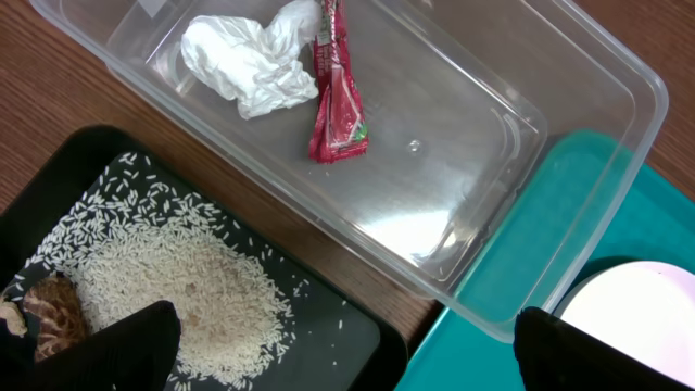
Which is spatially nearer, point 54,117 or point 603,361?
point 603,361

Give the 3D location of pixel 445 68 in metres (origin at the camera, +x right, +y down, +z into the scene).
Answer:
(0.082, -0.109, 0.300)

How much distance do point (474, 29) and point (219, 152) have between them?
0.710ft

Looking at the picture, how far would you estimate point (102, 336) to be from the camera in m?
0.07

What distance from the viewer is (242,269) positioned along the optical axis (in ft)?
0.88

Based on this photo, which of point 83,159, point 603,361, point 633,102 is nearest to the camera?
point 603,361

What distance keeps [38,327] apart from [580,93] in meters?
0.41

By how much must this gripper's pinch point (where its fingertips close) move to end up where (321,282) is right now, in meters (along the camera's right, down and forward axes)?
(-0.020, 0.034, 0.181)

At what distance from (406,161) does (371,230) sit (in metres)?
0.06

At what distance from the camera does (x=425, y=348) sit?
28.2cm

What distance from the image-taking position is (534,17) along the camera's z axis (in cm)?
21.8

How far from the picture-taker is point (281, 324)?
0.27 metres

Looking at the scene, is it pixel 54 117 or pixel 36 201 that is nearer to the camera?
pixel 36 201

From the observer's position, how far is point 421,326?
288 mm

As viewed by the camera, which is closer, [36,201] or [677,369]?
[36,201]

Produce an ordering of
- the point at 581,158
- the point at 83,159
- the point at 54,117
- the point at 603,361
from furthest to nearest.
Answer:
the point at 581,158 → the point at 54,117 → the point at 83,159 → the point at 603,361

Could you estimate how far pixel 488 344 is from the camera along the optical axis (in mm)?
293

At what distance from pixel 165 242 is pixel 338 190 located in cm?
13.6

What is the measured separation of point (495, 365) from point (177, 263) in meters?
0.27

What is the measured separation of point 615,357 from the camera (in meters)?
0.07

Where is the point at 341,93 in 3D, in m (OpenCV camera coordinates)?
(-0.005, -0.070, 0.241)

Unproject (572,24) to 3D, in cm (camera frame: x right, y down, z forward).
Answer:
(13.3, -10.2, 20.7)

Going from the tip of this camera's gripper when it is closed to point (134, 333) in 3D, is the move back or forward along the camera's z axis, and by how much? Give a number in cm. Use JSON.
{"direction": "back", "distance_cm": 1.9}

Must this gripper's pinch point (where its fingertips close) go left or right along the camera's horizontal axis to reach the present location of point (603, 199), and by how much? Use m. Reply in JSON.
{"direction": "right", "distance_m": 0.148}

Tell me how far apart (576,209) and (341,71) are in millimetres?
238

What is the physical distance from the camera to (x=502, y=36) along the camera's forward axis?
251 mm

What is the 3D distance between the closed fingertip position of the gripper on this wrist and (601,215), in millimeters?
178
